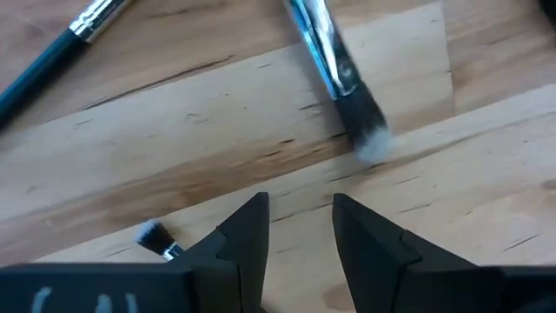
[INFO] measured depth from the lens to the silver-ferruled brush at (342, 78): 0.099 m
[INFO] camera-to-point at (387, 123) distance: 0.108 m
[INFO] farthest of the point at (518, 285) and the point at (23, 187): The point at (23, 187)
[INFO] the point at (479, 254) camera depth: 0.131 m
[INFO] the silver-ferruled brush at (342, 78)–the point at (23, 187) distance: 0.115 m
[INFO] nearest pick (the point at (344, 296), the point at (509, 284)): The point at (509, 284)
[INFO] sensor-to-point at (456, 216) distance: 0.124 m
